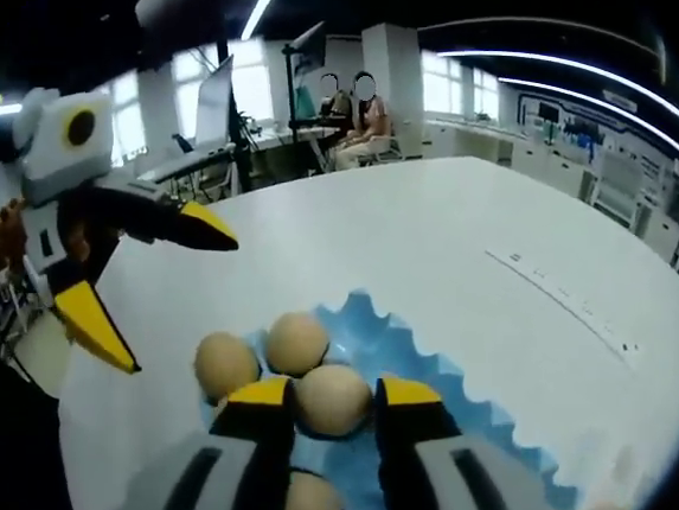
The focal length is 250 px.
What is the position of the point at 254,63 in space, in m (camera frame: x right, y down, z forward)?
(-1.422, -3.279, 3.116)

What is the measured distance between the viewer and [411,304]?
225 mm

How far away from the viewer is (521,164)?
1.80 metres

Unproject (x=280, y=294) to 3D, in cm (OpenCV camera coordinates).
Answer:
(-6.1, 4.1, 24.8)

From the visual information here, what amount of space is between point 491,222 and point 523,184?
0.39 meters

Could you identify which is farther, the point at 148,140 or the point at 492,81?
the point at 492,81

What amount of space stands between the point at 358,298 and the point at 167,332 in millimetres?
197

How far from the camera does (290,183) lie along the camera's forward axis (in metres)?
0.57

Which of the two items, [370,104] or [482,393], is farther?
[370,104]

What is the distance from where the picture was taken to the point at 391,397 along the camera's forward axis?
87mm

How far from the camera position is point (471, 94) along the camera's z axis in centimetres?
455.0

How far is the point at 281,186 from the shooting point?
22.06 inches

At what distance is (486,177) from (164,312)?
78.1 cm

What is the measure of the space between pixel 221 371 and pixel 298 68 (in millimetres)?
1957

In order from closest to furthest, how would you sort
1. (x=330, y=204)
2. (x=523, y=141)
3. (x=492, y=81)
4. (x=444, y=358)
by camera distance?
(x=444, y=358)
(x=330, y=204)
(x=523, y=141)
(x=492, y=81)

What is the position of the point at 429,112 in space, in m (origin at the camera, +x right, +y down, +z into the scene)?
(1.919, -3.054, 4.421)

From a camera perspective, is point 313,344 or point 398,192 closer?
point 313,344

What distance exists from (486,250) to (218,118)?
64.0 cm

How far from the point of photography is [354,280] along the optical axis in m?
0.26

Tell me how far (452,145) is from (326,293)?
2.97 metres

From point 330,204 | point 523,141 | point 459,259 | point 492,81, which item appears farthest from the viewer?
point 492,81

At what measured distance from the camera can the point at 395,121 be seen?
2.02m

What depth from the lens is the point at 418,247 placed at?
1.008 feet
